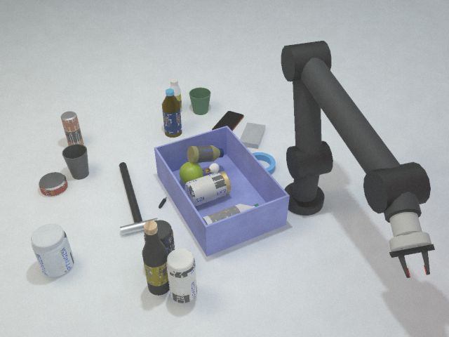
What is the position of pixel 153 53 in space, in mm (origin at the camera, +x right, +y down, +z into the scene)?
(-334, -543, 2232)

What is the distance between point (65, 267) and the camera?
1.247 m

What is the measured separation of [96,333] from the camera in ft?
3.706

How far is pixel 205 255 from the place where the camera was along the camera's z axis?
4.300 feet

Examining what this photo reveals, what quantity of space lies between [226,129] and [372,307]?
0.718 meters

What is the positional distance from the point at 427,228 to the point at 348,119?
1.668ft

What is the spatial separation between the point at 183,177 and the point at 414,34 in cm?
158.5

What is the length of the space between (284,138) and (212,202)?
1.383 feet

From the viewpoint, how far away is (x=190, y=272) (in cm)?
112.3

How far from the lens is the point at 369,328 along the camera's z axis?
3.734 ft

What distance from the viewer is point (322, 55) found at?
4.000ft

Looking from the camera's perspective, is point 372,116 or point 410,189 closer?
point 410,189

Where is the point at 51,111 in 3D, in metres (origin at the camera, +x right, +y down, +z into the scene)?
(-0.683, -0.226, 1.860)

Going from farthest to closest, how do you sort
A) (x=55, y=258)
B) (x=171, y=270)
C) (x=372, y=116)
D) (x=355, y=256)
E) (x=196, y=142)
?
(x=372, y=116)
(x=196, y=142)
(x=355, y=256)
(x=55, y=258)
(x=171, y=270)

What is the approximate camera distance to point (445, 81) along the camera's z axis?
202.9 cm

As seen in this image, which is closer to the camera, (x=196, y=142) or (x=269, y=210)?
(x=269, y=210)

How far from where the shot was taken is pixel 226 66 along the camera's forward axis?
213.6 cm

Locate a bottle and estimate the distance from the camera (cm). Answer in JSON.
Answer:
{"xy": [171, 114], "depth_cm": 166.1}
